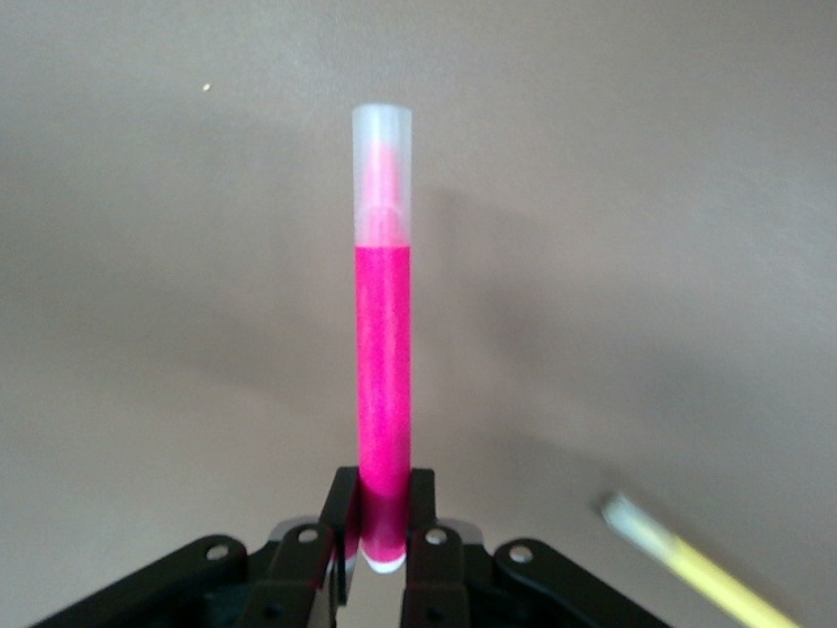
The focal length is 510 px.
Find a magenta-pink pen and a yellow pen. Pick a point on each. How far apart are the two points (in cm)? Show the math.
Magenta-pink pen: at (383, 329), depth ≈ 13.4 cm
Yellow pen: at (700, 571), depth ≈ 26.1 cm
Gap across the image ≈ 20.2 cm
Depth gap = 26.1 - 13.4 = 12.7 cm
Distance = √(gap across the image² + depth gap²) = √(20.2² + 12.7²) = 23.9 cm
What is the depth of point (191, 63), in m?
0.229
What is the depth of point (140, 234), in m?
0.250
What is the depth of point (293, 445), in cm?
27.1
